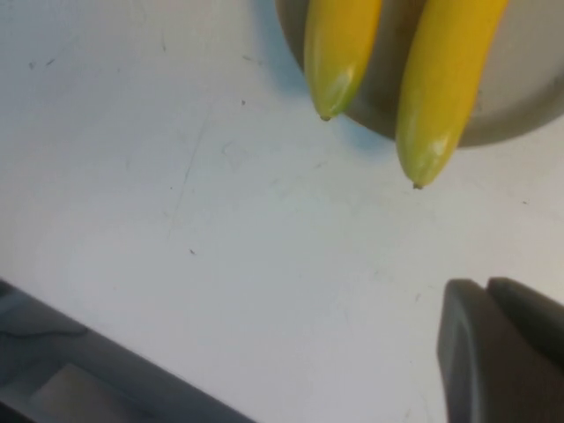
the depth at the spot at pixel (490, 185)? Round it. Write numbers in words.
Thirty centimetres
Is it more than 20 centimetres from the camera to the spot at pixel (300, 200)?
Yes
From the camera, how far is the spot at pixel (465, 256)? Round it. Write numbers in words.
Thirty-two centimetres
